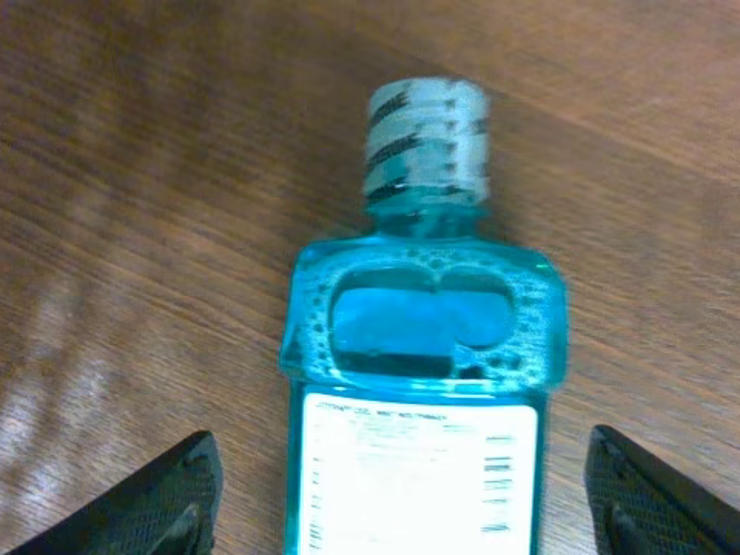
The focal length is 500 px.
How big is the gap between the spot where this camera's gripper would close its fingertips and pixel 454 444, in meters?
0.024

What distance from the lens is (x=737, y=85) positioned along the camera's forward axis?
0.471ft

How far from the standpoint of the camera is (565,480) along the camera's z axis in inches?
5.94

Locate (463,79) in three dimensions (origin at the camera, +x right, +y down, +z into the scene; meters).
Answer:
(0.029, -0.062, 0.154)

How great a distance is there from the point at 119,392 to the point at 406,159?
0.399 ft

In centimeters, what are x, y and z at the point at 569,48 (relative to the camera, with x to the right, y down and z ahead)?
(6.2, -7.1, 15.0)

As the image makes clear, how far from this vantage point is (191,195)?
0.165 m

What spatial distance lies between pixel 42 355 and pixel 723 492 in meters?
0.222

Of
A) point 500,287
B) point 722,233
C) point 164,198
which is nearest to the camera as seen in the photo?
point 500,287

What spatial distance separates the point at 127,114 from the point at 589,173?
0.149 metres

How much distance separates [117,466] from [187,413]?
30mm

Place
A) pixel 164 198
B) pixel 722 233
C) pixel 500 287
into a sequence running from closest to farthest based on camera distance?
pixel 500 287 → pixel 722 233 → pixel 164 198

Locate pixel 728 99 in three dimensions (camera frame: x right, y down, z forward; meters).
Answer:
(0.109, -0.054, 0.144)

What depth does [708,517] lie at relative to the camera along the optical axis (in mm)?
58

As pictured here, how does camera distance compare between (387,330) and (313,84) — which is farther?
(313,84)

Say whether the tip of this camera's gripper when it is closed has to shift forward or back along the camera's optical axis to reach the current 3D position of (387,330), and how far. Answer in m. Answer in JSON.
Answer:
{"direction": "forward", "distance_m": 0.020}

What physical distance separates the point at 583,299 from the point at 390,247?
0.229 ft

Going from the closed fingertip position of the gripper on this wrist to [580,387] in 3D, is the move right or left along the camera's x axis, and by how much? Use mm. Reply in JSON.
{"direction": "right", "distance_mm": 59}

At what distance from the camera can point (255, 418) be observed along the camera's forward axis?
0.536ft

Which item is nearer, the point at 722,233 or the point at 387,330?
the point at 387,330

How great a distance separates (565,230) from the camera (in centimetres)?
15.1

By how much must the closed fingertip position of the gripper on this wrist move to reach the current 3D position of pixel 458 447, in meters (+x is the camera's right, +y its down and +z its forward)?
(0.014, 0.005, 0.019)

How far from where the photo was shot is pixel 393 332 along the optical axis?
0.115 meters

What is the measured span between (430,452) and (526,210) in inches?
3.13

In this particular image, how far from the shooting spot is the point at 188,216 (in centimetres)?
16.6

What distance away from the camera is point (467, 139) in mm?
122

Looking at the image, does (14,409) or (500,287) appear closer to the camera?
(500,287)
